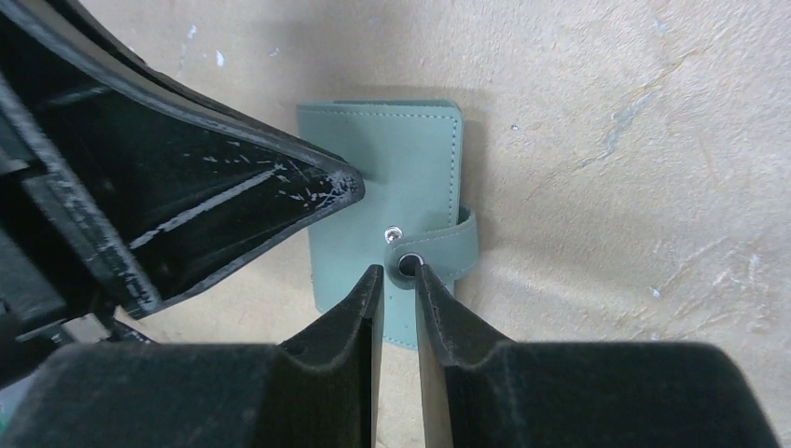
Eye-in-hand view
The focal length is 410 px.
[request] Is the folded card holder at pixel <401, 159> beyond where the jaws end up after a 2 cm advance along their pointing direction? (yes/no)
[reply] Yes.
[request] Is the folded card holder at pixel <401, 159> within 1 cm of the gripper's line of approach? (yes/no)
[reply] No.
